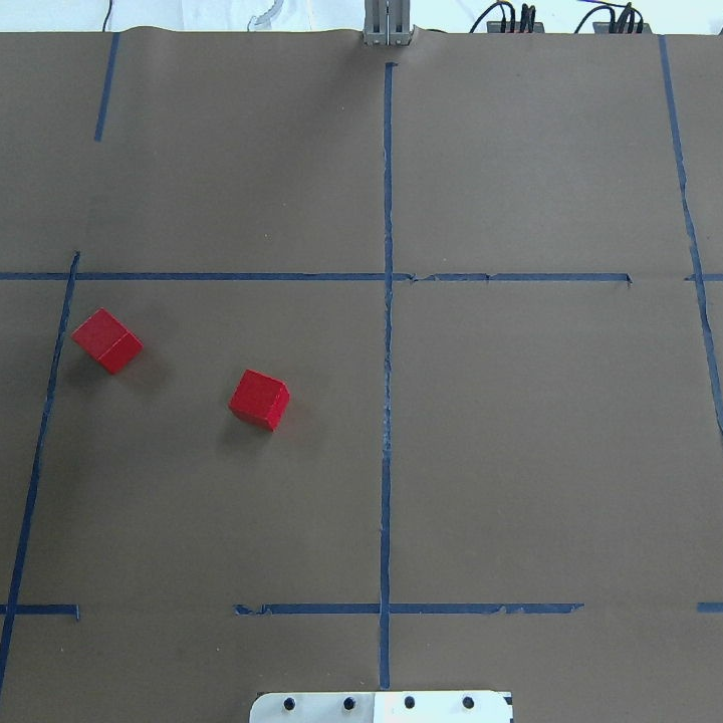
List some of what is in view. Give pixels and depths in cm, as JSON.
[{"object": "red block", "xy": [259, 399], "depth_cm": 78.8}, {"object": "white central pedestal column", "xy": [296, 706], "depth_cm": 71.1}, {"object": "aluminium frame post", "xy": [386, 23], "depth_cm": 98.9}, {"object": "red block far left side", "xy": [114, 346], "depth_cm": 80.7}]
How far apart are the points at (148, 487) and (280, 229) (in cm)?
36.6
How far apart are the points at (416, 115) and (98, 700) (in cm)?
81.4
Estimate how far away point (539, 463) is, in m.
0.82
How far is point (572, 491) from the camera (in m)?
0.80
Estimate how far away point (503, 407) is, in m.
0.84
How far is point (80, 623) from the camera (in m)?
0.75
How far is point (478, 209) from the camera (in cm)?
93.8
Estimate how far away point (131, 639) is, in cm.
74.1
